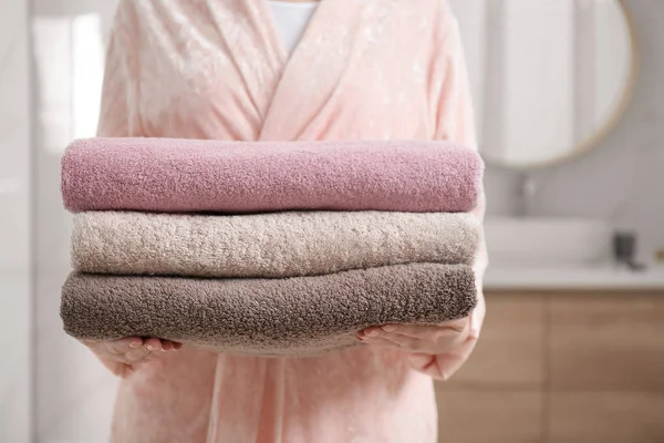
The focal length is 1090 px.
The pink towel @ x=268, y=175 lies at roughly 0.9 m from the camera.
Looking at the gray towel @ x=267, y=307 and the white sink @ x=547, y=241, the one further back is the white sink.
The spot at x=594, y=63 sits 2.6 m from the camera.
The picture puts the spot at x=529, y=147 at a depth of 2.7 m.
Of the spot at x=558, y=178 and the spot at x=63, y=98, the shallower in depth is the spot at x=63, y=98.
